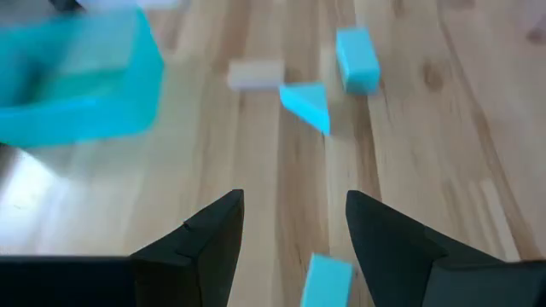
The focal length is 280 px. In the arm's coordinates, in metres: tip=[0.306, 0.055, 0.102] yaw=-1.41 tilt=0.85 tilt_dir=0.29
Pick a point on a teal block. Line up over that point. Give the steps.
Teal block: pixel (327, 280)
Going straight down, the gripper lands at: (312, 252)
Gap right in the image ≈ 0.010 m
Gap up in the image ≈ -0.021 m
Image right, in the arm's axes = (cos(yaw), sin(yaw)) = (cos(-1.41), sin(-1.41)) = (0.160, -0.987)
Image up, in the arm's axes = (-sin(yaw), cos(yaw)) = (0.987, 0.160)
Move = gap right × image right + gap up × image up = 0.010 × (0.160, -0.987) + (-0.021) × (0.987, 0.160) = (-0.019, -0.013) m
Goal = tip + move = (0.306, 0.055) + (-0.019, -0.013) = (0.287, 0.042) m
Distance to move = √((-0.019)² + (-0.013)²) = 0.023 m
Lined up before moving (within 0.02 m)? 0.023 ≥ 0.02, so no
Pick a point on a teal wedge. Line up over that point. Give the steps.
Teal wedge: pixel (309, 104)
Going straight down, the gripper lands at: (312, 252)
Gap right in the image ≈ 0.005 m
Gap up in the image ≈ 0.121 m
Image right, in the arm's axes = (cos(yaw), sin(yaw)) = (cos(-1.41), sin(-1.41)) = (0.160, -0.987)
Image up, in the arm's axes = (-sin(yaw), cos(yaw)) = (0.987, 0.160)
Move = gap right × image right + gap up × image up = 0.005 × (0.160, -0.987) + 0.121 × (0.987, 0.160) = (0.120, 0.014) m
Goal = tip + move = (0.306, 0.055) + (0.120, 0.014) = (0.426, 0.069) m
Distance to move = √(0.120² + 0.014²) = 0.121 m
Lined up before moving (within 0.02 m)? 0.121 ≥ 0.02, so no
